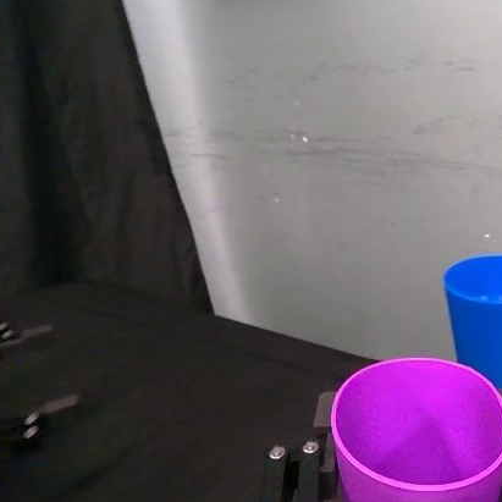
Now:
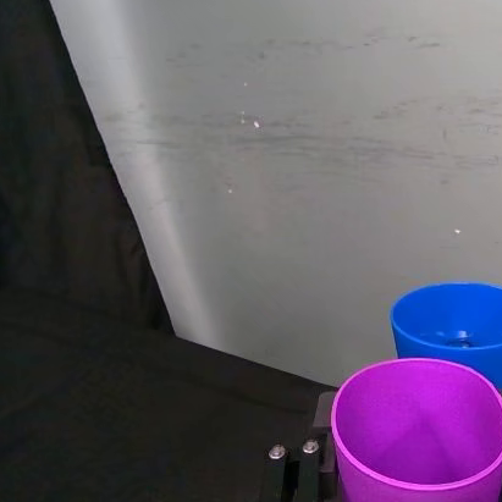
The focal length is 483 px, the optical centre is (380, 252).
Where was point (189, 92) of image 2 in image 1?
[245, 110]
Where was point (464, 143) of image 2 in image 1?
[495, 155]
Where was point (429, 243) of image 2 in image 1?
[460, 247]
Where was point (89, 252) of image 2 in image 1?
[149, 252]
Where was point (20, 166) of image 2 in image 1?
[96, 174]
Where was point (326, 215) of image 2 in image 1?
[366, 221]
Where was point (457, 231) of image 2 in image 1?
[486, 235]
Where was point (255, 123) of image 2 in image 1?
[304, 138]
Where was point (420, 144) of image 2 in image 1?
[455, 157]
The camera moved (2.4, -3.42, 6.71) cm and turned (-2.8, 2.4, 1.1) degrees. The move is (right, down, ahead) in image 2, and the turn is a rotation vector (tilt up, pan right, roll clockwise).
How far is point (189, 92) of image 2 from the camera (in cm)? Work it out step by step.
Match in image 1: (245, 110)
Lens distortion: small
With the camera's turn undone = (245, 110) rotated by (2.8, -2.4, -1.1) degrees = (218, 85)
Disparity in x = 218 − 189 = 29 px
Pixels from centre = 218 − 380 = -162 px
Depth = (focal length × move right − pixels from centre × move ahead) ÷ disparity = (483 × 2.4 − (-162) × 6.71) ÷ 29 = (1159.2 − (-1087.02)) ÷ 29 = 2246.22 ÷ 29 = 77.5 cm
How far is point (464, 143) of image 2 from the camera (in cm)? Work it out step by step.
Match in image 1: (495, 155)
Lens distortion: small
With the camera's turn undone = (495, 155) rotated by (2.8, -2.4, -1.1) degrees = (473, 129)
Disparity in y = 129 − 143 = -14 px
Pixels from centre = 129 − 252 = -123 px
Depth = (focal length × move down − pixels from centre × move ahead) ÷ disparity = (483 × (-3.42) − (-123) × 6.71) ÷ (-14) = (-1651.86 − (-825.33)) ÷ (-14) = -826.53 ÷ (-14) = 59.0 cm
